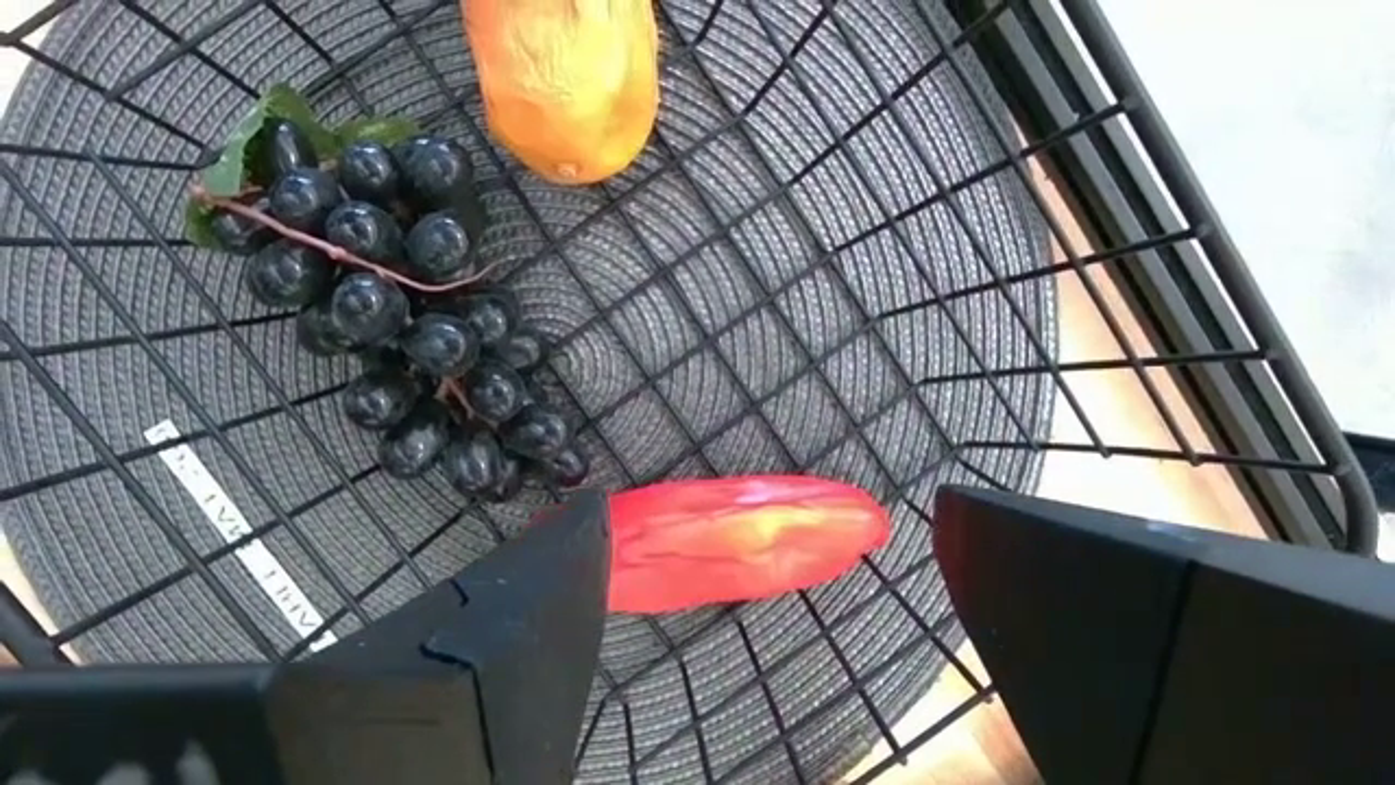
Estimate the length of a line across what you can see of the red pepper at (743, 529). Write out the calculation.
Actual size ~ 4.1 cm
Edges: (737, 475), (753, 601)
Apparent size = sqrt((753 - 737)**2 + (601 - 475)**2) = 127 px
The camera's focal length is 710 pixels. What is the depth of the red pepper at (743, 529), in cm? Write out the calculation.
Depth = focal length * actual size / apparent size = 710 * 4.1 / 127 = 22.9 cm
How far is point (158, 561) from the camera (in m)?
0.24
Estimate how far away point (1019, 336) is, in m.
0.26
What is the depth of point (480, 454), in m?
0.21
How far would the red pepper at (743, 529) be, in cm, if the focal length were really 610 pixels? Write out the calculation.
Depth = focal length * actual size / apparent size = 610 * 4.1 / 127 = 19.7 cm
